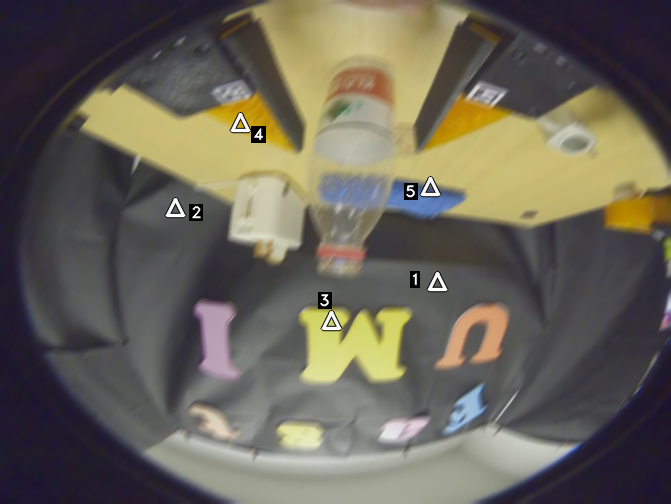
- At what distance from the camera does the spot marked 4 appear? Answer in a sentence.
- The picture puts the spot marked 4 at a depth of 10.0 cm.
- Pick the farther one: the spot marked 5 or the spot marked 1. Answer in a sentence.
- Between the spot marked 5 and the spot marked 1, the object deeper in the scene is the spot marked 1.
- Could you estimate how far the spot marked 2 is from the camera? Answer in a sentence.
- The spot marked 2 is at a depth of 62.6 cm.
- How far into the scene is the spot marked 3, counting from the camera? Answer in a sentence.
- The camera sees the spot marked 3 at a depth of 67.5 cm.
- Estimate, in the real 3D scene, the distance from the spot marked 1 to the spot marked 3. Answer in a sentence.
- The straight-line distance between the spot marked 1 and the spot marked 3 is 38.9 cm.
